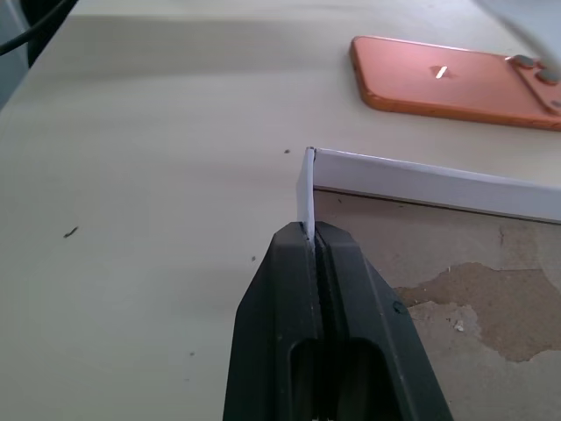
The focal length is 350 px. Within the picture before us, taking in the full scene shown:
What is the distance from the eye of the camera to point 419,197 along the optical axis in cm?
12.7

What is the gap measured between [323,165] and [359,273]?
56 millimetres

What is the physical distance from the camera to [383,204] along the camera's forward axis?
0.126 meters

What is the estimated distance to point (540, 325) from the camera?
0.113 metres

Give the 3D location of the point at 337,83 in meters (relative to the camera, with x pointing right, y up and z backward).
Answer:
(0.041, 0.085, -0.232)

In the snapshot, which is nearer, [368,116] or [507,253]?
[507,253]

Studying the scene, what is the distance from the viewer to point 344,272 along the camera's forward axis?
6.8cm

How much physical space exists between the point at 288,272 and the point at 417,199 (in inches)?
3.12

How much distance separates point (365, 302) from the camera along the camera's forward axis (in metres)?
0.062

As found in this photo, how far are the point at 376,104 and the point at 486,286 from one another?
0.134 metres

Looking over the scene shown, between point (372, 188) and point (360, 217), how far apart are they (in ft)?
0.038

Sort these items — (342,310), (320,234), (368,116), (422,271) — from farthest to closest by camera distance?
(368,116), (422,271), (320,234), (342,310)

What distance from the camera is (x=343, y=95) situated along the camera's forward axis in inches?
8.78

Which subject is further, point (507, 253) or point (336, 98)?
point (336, 98)

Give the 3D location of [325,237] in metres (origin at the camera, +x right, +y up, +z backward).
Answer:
(0.011, -0.006, -0.080)

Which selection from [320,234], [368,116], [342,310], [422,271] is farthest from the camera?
[368,116]

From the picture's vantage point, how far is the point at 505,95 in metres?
0.235

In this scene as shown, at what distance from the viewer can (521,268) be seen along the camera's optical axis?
124mm

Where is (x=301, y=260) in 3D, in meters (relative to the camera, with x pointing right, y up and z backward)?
(0.005, -0.010, -0.072)

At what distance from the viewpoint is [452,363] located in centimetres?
10.0

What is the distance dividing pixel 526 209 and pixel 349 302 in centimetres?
11.3

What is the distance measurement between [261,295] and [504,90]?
0.257 m
